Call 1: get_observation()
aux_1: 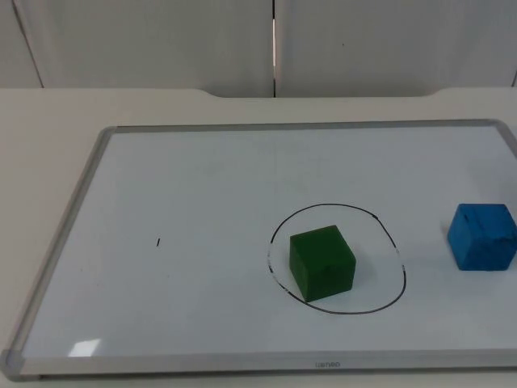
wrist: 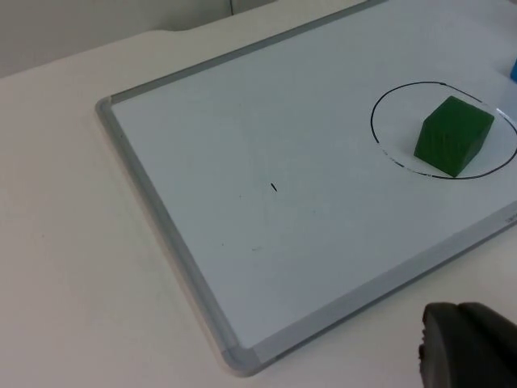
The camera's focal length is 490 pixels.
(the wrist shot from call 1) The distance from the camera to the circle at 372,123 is 556 millimetres.
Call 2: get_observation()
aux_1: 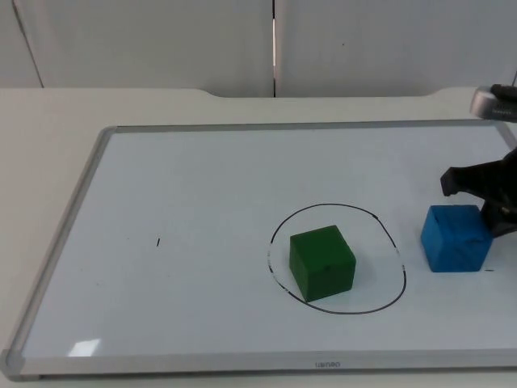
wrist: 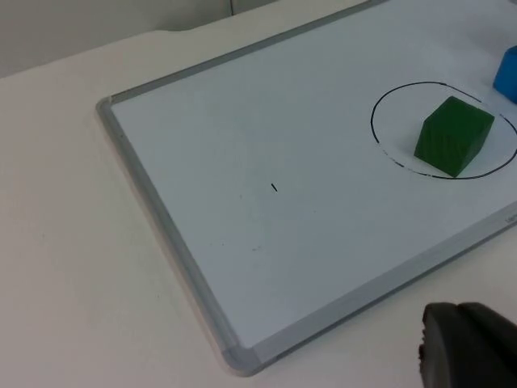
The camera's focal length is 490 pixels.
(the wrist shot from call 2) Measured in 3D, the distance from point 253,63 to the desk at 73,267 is 343 millimetres.
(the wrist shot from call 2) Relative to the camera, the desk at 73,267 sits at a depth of 459 millimetres.
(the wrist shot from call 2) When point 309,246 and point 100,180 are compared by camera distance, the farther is point 100,180.
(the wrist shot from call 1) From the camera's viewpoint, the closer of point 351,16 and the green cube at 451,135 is the green cube at 451,135.
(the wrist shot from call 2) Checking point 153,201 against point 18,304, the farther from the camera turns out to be point 153,201.
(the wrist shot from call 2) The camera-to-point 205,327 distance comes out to 412 millimetres.
